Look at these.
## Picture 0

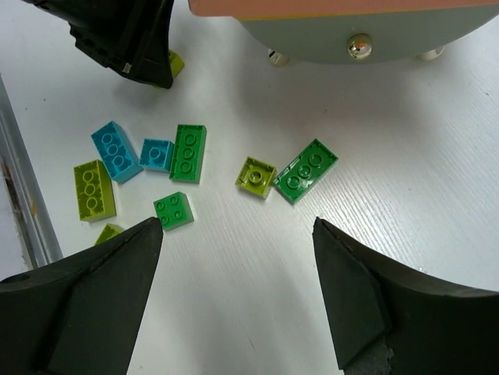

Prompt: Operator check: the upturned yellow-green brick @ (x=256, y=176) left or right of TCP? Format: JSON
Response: {"estimate": "right"}

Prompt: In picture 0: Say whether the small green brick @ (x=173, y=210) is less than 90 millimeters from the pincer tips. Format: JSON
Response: {"estimate": false}

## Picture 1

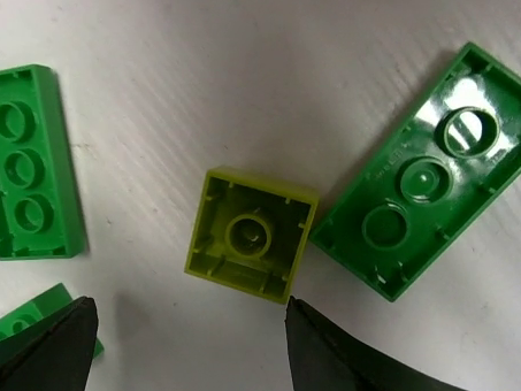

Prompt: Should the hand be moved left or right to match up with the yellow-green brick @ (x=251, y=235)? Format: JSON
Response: {"estimate": "right"}

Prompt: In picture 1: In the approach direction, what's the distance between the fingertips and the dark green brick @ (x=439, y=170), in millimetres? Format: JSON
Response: {"estimate_mm": 14}

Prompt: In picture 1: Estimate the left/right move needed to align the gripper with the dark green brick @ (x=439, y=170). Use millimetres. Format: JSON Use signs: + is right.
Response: {"right_mm": 69}

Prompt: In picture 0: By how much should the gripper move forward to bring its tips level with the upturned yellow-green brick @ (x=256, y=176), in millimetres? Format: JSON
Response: {"estimate_mm": 132}

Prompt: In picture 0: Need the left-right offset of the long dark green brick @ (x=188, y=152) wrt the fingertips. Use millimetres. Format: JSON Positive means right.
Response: {"right_mm": -63}

